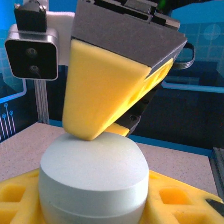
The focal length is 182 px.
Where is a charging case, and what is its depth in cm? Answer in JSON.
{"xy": [93, 177], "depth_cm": 5.7}
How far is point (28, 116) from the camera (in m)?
0.835
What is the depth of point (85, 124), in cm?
7.5
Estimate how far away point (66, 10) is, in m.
0.696
